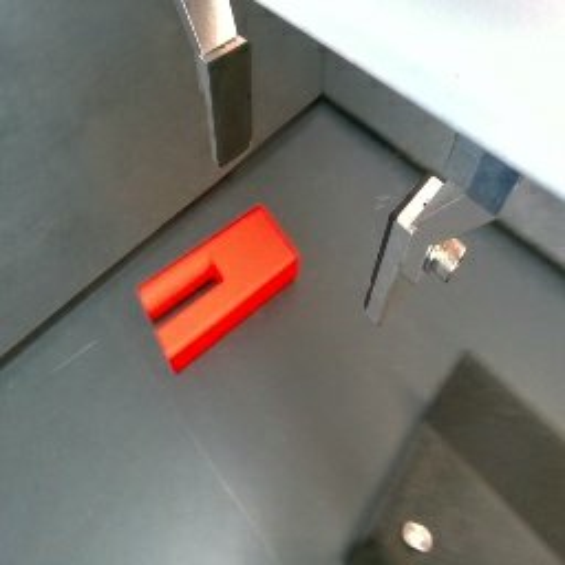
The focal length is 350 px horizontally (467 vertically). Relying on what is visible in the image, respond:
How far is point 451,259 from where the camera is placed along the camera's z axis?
4.39 inches

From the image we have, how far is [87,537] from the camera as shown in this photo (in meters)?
0.18

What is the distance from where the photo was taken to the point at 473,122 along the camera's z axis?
6.5cm

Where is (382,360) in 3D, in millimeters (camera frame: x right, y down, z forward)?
(71, 38, 230)

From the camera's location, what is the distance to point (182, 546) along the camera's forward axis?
182 mm

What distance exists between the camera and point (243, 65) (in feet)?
0.50

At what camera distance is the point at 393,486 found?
19.0cm

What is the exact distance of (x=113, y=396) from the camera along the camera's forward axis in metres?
0.22

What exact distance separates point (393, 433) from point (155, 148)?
0.738ft

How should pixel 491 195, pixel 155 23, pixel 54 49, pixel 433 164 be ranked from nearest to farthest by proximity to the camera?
pixel 491 195
pixel 54 49
pixel 155 23
pixel 433 164

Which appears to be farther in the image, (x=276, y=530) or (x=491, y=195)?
(x=276, y=530)

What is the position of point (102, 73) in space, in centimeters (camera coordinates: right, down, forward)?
(-12.1, -11.1, 23.9)

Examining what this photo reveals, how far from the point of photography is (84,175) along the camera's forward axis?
238 mm

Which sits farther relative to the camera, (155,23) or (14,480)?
(155,23)

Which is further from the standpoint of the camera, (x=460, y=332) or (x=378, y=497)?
(x=460, y=332)

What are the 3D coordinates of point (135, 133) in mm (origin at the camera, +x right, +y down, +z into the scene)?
(-103, -84, 254)

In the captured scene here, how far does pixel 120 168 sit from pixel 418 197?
216 mm

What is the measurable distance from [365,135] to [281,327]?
17.9cm

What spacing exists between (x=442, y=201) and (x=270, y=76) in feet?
0.82

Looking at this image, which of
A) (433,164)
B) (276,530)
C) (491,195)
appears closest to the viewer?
(491,195)

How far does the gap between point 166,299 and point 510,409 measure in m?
0.21

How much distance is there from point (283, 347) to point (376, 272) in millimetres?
116

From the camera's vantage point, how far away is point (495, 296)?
25.3 centimetres
